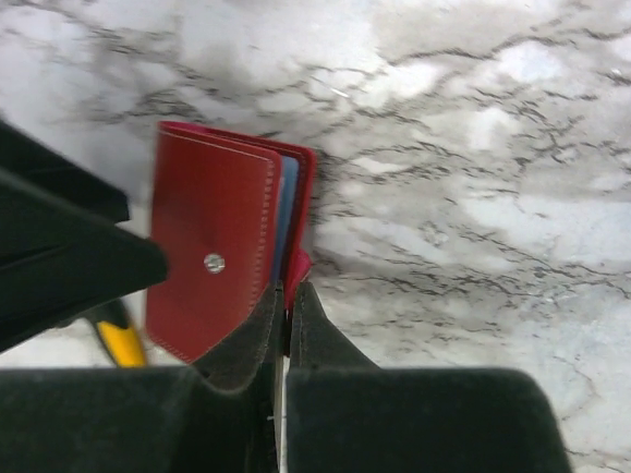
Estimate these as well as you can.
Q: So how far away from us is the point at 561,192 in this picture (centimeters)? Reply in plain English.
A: The z-distance from the camera to the point at 561,192 is 15.9 centimeters.
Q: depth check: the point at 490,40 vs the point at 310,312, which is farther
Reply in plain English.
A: Of the two, the point at 490,40 and the point at 310,312, the farther is the point at 490,40.
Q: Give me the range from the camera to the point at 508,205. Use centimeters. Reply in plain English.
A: The point at 508,205 is at a depth of 16.5 centimeters.
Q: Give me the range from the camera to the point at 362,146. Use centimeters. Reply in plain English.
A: The estimated depth of the point at 362,146 from the camera is 17.8 centimeters.
